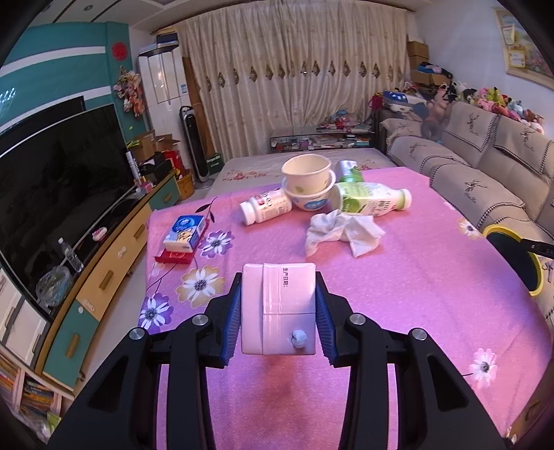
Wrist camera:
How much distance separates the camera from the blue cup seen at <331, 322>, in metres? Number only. No blue cup visible.
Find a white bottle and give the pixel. <265, 208>
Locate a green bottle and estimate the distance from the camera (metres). <371, 201>, 0.32 meters
